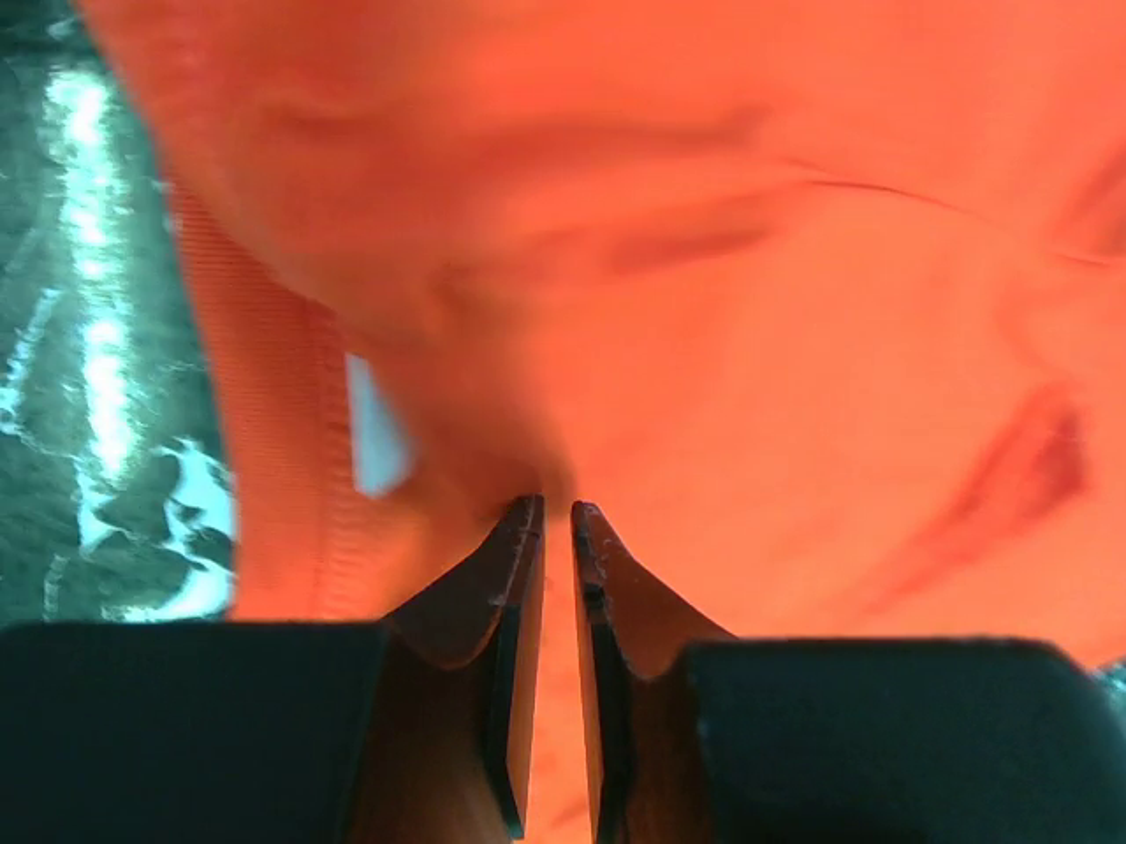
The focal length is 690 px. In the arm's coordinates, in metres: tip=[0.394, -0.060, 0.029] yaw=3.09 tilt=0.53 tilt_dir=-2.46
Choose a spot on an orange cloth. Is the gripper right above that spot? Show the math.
Orange cloth: at (757, 276)
Going straight down, the gripper lands at: (545, 500)
Error right in the picture ≈ 0.048 m
Error up in the picture ≈ 0.048 m
Picture right, in the arm's axes = (cos(yaw), sin(yaw)) = (cos(3.09), sin(3.09)) = (-0.999, 0.052)
Picture up, in the arm's axes = (-sin(yaw), cos(yaw)) = (-0.052, -0.999)
Move = error right · picture right + error up · picture up = 0.048 · (-0.999, 0.052) + 0.048 · (-0.052, -0.999) = (-0.050, -0.045) m
Target = tip + move = (0.394, -0.060) + (-0.050, -0.045) = (0.344, -0.105) m
Distance to move = √((-0.050)² + (-0.045)²) = 0.067 m
Lined up (within 0.02 m)? 0.067 ≥ 0.02, so no
